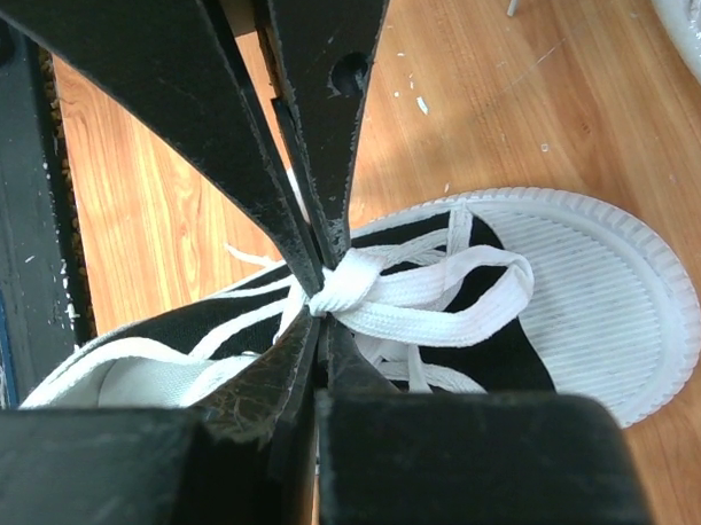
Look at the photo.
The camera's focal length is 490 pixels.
Which is further off, point (316, 55) or point (37, 87)?
point (37, 87)
Which is further off, point (526, 292) or point (203, 498)?
point (526, 292)
Which is further off, point (521, 31) or point (273, 219)?
point (521, 31)
the camera and point (29, 244) less than 7 inches apart?
no
What is the direct line distance between point (37, 87) and point (316, 55) in inches?
12.7
Could you tell me how far apart point (521, 31) and point (203, 498) really are in inches?
8.3
